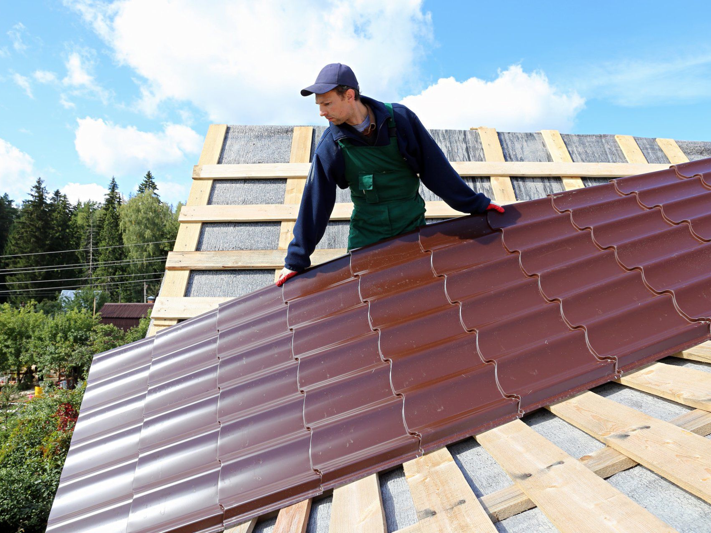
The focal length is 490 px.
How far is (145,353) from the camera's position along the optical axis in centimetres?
333

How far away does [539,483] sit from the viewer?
4.61 feet

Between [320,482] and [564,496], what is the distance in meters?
0.89

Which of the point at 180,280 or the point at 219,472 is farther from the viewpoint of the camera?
the point at 180,280

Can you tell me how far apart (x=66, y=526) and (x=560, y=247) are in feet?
9.31

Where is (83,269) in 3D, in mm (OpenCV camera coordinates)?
(-34348, 330, 62126)

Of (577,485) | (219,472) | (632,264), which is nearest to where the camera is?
(577,485)

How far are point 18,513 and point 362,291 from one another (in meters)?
15.8

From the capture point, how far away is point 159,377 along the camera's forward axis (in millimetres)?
2994

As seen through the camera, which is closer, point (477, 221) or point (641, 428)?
point (641, 428)

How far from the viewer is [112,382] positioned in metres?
3.19

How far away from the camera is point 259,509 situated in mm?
1868

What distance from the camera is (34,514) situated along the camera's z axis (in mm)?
13708

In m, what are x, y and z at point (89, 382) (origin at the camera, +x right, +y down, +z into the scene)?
(-1.77, 0.77, 3.27)

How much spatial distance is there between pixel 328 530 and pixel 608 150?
5.70m

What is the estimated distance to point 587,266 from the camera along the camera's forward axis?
2.53 meters

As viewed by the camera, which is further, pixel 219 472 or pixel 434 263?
pixel 434 263

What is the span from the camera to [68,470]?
2660mm

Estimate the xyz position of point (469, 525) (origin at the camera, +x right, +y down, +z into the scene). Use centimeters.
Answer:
(31, 69, 131)

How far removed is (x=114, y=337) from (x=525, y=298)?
38.0m

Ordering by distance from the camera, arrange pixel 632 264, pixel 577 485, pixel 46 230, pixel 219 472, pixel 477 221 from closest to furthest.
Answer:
pixel 577 485
pixel 219 472
pixel 632 264
pixel 477 221
pixel 46 230

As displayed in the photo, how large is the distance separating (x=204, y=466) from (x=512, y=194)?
429 centimetres

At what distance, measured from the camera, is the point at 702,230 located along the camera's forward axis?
8.93ft
